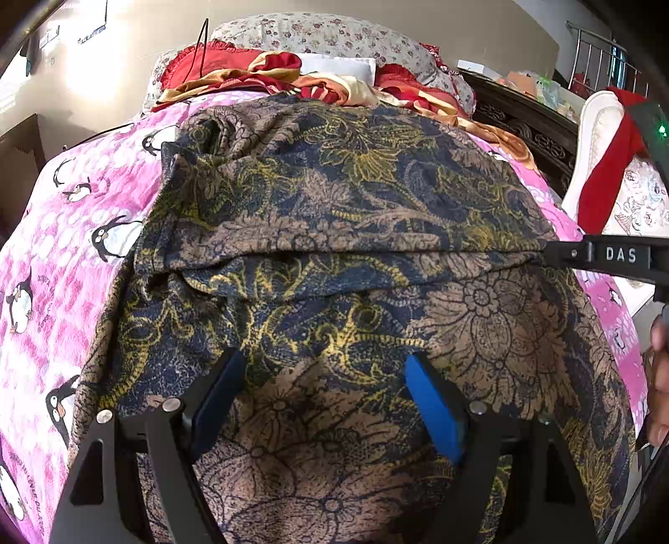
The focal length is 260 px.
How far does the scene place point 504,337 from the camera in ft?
0.42

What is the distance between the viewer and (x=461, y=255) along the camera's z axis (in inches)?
6.28

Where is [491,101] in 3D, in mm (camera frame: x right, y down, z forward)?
(844, -926, 818)

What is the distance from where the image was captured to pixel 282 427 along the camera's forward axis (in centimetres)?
9.2

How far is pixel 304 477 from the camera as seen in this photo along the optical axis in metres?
0.08

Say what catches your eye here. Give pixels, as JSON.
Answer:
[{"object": "pink penguin blanket", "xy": [62, 234]}]

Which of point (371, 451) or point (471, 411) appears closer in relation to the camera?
point (471, 411)

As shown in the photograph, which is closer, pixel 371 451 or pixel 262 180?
pixel 371 451

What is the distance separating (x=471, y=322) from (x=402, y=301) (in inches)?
1.82

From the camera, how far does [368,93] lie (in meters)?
0.33

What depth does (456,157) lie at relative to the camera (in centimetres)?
22.9

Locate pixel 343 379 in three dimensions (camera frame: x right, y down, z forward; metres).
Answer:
(0.009, 0.041, 0.108)

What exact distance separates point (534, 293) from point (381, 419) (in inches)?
6.48

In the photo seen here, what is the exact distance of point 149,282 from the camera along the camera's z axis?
118 millimetres

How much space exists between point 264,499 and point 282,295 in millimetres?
95

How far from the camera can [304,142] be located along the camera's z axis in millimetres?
215

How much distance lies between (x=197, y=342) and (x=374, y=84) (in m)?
0.96

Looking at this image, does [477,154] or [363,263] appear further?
[477,154]
